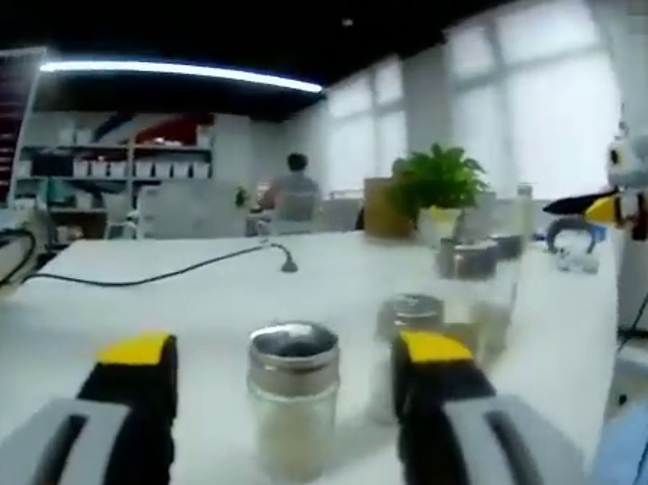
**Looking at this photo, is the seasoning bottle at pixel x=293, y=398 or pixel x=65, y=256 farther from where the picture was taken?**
Comparing the seasoning bottle at pixel x=293, y=398 with pixel x=65, y=256, the object at greater depth is pixel x=65, y=256.

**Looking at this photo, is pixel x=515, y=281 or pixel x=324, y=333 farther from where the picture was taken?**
Comparing pixel x=515, y=281 with pixel x=324, y=333, the object at greater depth is pixel x=515, y=281.

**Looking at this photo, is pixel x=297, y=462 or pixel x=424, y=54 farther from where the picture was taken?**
Comparing pixel x=297, y=462 with pixel x=424, y=54, the object at greater depth is pixel x=424, y=54.

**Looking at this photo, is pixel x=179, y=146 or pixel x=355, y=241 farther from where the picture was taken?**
Comparing pixel x=179, y=146 with pixel x=355, y=241, the object at greater depth is pixel x=179, y=146.

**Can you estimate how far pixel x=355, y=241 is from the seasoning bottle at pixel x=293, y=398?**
The direct distance between the seasoning bottle at pixel x=293, y=398 and pixel x=355, y=241 works out to 1054 mm.

